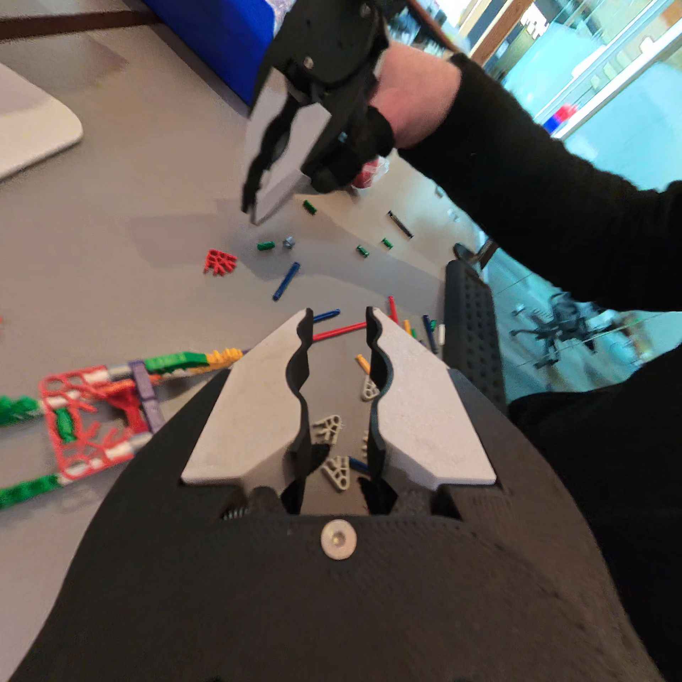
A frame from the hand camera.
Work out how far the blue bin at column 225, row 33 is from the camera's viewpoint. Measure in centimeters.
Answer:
Approximately 33.1 centimetres
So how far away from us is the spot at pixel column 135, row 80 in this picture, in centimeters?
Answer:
Approximately 29.1 centimetres
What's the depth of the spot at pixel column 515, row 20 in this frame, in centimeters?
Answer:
Approximately 263.7 centimetres
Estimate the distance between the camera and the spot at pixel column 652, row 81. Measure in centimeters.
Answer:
Approximately 273.7 centimetres
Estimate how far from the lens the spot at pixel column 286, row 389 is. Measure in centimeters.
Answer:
Approximately 8.6 centimetres
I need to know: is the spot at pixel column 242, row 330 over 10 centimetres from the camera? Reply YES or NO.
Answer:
YES
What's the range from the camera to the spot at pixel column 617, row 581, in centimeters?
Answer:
Approximately 20.2 centimetres
